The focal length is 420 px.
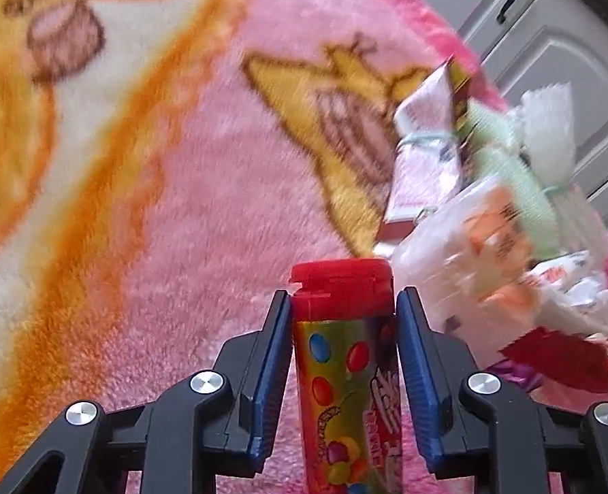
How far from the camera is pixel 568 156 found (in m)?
0.234

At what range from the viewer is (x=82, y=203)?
0.148 m

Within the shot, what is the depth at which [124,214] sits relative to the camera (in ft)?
0.505

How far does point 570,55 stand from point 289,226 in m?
0.820

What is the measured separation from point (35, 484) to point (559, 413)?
0.330ft

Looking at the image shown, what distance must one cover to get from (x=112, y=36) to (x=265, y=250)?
0.500 ft

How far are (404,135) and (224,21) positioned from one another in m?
0.143

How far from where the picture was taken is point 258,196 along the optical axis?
18.7 cm

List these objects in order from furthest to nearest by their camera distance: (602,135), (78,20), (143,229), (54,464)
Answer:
(602,135)
(78,20)
(143,229)
(54,464)

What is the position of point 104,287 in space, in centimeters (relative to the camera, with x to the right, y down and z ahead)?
(-7.1, 1.6, 13.7)

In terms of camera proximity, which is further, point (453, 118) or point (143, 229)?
point (453, 118)

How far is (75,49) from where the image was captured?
182mm

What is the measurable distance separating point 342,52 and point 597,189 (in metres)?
0.729

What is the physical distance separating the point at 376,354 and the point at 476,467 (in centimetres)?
4.5

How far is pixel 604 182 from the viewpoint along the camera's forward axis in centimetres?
69.9

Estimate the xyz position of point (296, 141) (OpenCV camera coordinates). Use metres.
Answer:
(-0.004, -0.056, 0.216)

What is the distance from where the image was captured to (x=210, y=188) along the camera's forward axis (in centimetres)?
17.8

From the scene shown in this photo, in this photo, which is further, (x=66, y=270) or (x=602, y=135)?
(x=602, y=135)

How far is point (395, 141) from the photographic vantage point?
25.4 centimetres

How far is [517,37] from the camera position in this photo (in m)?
0.740

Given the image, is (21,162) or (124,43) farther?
(124,43)

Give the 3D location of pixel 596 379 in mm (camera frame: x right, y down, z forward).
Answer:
(88, 44, 102)

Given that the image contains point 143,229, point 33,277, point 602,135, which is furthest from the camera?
point 602,135
